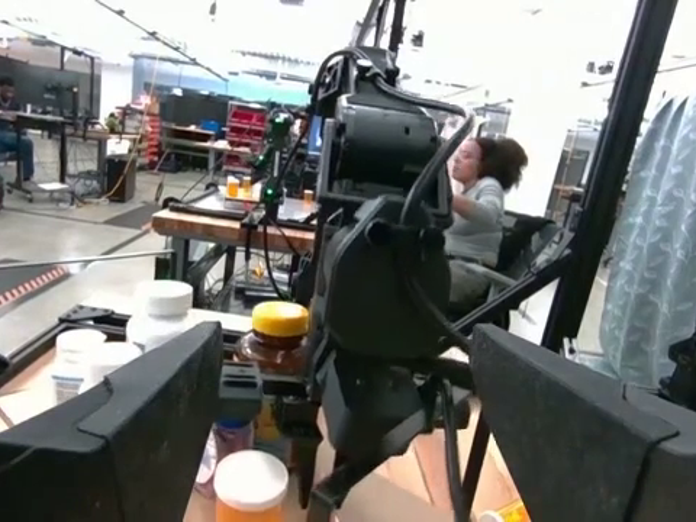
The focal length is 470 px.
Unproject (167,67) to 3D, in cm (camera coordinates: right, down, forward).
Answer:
(-194.8, -208.5, 491.1)

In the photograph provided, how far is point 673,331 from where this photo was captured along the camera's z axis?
2.582 meters

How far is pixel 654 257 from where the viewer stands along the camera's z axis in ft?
9.016

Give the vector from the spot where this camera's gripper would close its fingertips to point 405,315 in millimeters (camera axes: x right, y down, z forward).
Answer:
(29, 10, 154)

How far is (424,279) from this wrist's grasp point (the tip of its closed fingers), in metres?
0.157

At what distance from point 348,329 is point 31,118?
567.0cm

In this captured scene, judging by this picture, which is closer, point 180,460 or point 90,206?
point 180,460

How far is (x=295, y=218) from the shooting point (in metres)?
1.873

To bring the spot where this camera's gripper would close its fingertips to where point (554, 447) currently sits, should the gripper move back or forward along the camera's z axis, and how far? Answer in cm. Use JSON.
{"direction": "back", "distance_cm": 3.1}

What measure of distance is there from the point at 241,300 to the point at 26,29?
14.150ft

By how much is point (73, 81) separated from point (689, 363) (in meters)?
5.669

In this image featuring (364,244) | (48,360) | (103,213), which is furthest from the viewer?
(103,213)

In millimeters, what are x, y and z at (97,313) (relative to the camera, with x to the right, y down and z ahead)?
(-394, 83, 708)

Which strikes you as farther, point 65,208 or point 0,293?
point 65,208

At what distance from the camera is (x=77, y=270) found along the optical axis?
10.528ft

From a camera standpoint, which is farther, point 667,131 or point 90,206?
point 90,206

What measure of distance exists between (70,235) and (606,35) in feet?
15.883

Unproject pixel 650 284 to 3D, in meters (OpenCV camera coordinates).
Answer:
(1.691, 0.135, 2.744)

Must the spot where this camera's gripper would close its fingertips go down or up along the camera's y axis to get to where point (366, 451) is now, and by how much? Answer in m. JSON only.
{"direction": "down", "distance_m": 0.096}

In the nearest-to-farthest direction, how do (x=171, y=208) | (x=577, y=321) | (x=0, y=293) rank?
1. (x=577, y=321)
2. (x=171, y=208)
3. (x=0, y=293)

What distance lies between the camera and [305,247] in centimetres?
168.9

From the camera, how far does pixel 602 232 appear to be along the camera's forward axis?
64.8 centimetres

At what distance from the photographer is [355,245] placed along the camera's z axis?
257mm

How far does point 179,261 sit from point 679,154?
268.4 cm

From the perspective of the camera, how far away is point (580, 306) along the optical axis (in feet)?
2.233

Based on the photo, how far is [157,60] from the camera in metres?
4.881

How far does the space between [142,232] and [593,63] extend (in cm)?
422.0
